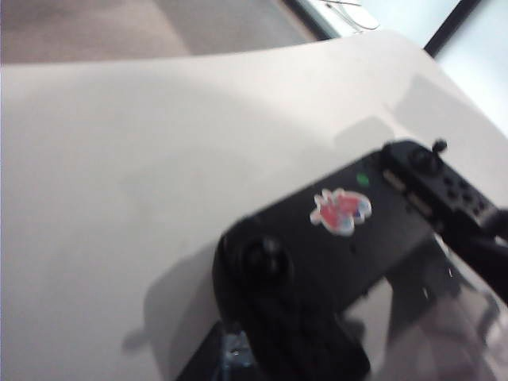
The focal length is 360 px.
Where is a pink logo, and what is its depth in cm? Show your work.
Location: (340, 211)
Edge pixels: (316, 205), (367, 219)
Apparent size = √((367 − 316)² + (219 − 205)²) = 53 px
Actual size ≈ 3.9 cm
Depth = focal length × actual size ÷ apparent size = 360 × 3.9 ÷ 53 = 26.5 cm
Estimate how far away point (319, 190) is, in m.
0.259
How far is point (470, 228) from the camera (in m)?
0.269
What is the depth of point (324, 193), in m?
0.259
